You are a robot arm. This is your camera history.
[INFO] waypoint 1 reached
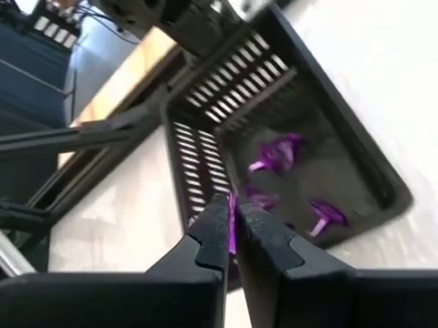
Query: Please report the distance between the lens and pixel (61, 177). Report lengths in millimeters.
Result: 431 millimeters
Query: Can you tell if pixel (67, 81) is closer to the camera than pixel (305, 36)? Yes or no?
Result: no
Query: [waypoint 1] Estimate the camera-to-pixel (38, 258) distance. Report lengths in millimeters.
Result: 418 millimeters
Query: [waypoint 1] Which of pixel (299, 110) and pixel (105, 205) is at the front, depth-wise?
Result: pixel (299, 110)
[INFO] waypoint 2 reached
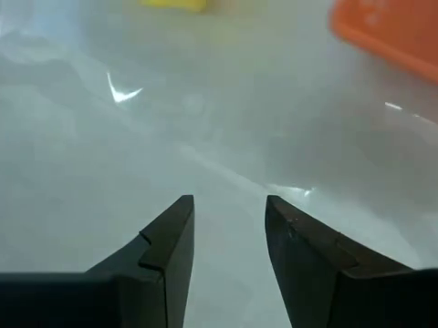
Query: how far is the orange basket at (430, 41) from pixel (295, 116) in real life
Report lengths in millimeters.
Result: 73 millimeters
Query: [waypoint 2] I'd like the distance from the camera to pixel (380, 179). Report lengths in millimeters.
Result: 166 millimeters
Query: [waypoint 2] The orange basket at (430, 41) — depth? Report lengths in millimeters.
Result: 147 millimeters
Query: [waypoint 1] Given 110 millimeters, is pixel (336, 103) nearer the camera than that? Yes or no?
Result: no
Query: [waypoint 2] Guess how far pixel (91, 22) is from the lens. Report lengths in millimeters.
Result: 232 millimeters
